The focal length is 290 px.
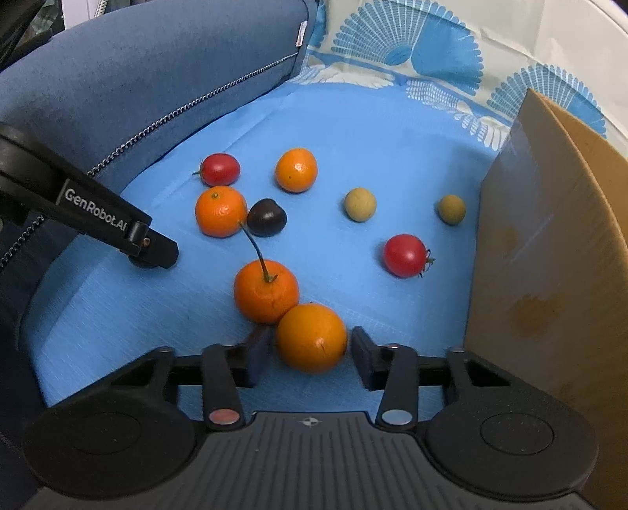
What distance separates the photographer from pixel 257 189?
0.255 metres

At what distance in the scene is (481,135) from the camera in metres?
0.355

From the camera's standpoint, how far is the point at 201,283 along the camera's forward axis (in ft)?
0.630

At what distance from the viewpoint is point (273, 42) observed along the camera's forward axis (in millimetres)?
354

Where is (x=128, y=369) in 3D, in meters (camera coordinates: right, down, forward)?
(-0.055, 0.032, 0.072)

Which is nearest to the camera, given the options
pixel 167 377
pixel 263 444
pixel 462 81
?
pixel 263 444

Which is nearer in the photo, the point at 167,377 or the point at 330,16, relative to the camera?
the point at 167,377

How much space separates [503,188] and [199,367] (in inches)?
10.50

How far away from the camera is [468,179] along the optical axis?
0.296m

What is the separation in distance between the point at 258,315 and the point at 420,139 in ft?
0.991

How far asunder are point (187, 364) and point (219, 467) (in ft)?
0.156

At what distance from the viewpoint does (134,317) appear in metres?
0.171

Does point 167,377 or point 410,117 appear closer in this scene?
point 167,377

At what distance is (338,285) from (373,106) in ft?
0.967

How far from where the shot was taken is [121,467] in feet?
0.118

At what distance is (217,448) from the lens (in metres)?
0.048

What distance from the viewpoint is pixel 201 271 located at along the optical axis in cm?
19.8

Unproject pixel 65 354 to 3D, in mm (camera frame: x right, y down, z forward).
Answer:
(-174, 64, 146)

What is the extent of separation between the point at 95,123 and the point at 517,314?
0.337 metres

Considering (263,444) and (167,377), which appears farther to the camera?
(167,377)

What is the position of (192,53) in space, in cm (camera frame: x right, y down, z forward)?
(-12.9, -23.0, 24.1)

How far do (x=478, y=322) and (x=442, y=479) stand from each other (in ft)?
0.533

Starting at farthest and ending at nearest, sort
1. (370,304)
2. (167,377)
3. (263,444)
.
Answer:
(370,304) → (167,377) → (263,444)
